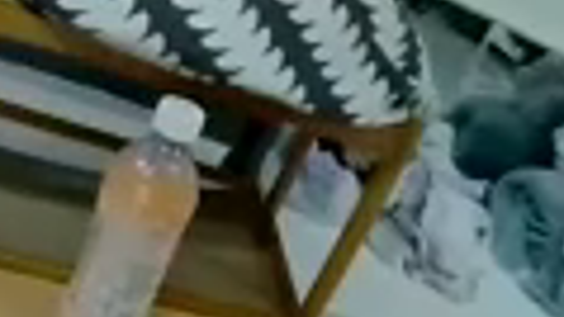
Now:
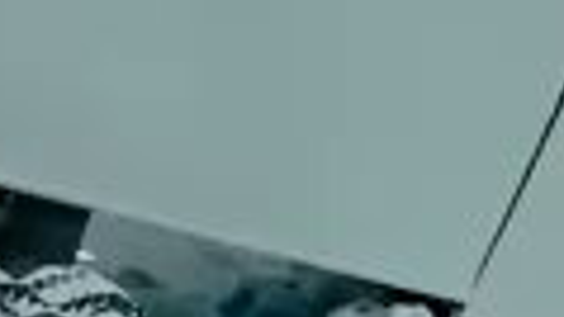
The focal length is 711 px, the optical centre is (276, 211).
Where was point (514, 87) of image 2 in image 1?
out of view
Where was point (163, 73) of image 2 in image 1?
out of view
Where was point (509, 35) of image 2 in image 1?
out of view
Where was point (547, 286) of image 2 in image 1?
out of view
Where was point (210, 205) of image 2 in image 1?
out of view
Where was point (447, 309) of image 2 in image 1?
out of view
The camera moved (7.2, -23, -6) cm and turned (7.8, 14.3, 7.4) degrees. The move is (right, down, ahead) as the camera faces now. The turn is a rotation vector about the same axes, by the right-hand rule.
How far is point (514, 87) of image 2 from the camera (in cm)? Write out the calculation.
Match in image 1: out of view, so can't triangulate
Estimated depth ≈ 132.1 cm
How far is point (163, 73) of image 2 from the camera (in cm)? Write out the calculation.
Match in image 1: out of view, so can't triangulate
Estimated depth ≈ 104.6 cm
